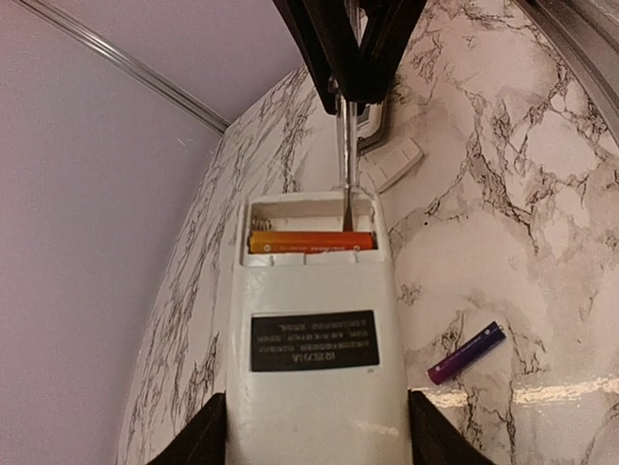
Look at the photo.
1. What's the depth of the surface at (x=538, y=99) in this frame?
176 mm
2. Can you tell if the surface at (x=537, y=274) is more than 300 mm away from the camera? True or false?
false
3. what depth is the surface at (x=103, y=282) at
564 mm
